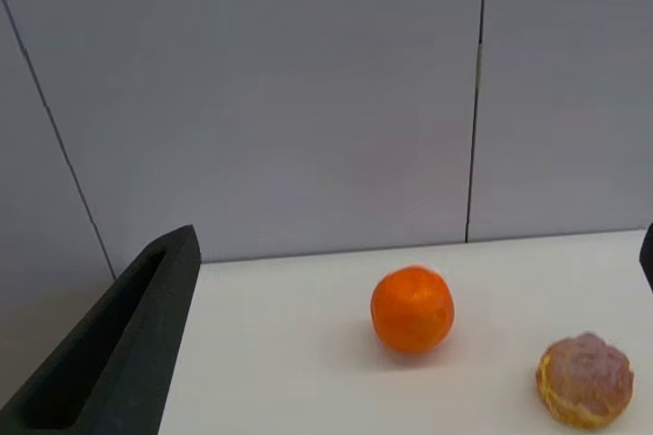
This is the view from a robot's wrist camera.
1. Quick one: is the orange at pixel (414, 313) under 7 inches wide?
Yes.
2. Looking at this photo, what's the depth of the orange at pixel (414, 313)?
~505 millimeters.
